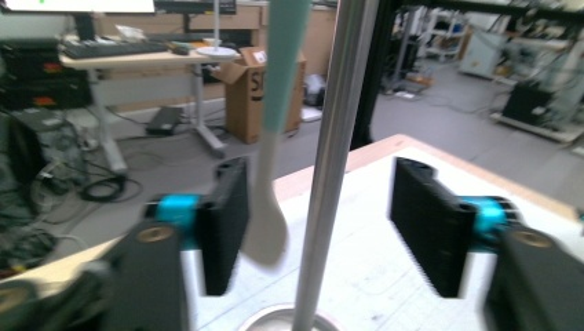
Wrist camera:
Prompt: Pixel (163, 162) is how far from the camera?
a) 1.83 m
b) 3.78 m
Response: a) 1.83 m

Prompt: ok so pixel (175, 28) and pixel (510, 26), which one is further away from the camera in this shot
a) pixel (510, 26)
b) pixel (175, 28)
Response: a) pixel (510, 26)

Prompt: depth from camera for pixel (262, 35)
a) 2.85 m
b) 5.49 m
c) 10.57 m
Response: a) 2.85 m

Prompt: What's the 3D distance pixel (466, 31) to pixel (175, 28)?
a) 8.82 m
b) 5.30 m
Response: b) 5.30 m

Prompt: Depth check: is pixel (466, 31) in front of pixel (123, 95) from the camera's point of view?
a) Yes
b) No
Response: b) No

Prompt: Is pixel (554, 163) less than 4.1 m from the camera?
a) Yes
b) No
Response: a) Yes

